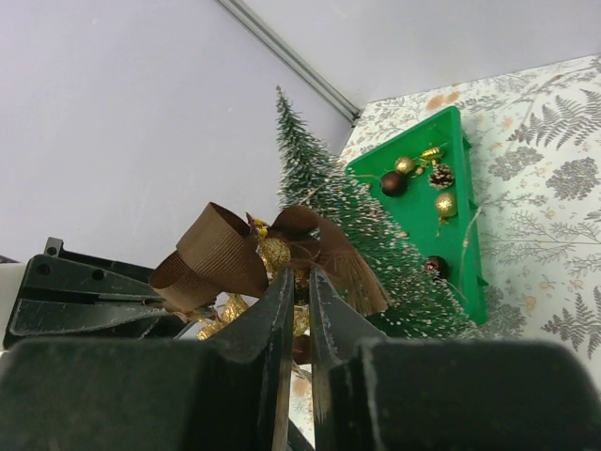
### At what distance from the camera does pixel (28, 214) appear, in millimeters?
699

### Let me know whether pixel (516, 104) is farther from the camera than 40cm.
yes

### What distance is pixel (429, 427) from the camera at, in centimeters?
2.9

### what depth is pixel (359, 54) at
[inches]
30.9

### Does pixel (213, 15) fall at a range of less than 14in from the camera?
no

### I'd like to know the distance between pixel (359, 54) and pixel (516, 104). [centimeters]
34.5

